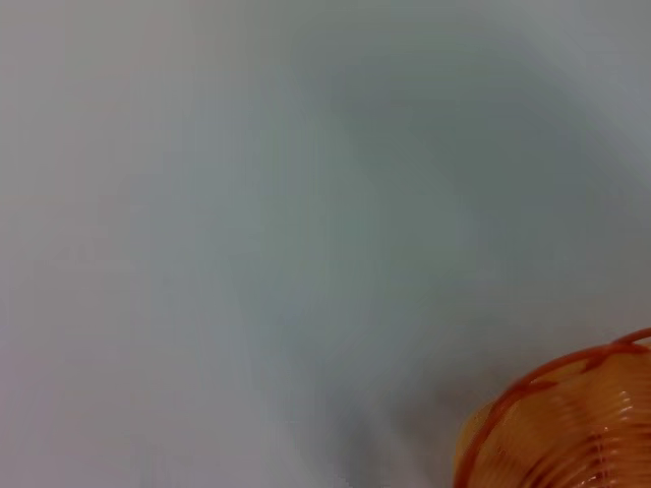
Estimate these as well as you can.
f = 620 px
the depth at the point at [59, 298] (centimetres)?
22.0 cm.
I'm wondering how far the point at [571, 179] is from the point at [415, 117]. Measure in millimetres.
68 mm.
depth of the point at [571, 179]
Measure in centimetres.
25.5 cm.
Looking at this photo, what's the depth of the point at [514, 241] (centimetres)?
24.3 cm.
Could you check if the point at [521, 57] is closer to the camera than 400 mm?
Yes.
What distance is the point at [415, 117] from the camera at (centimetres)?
25.9 cm.
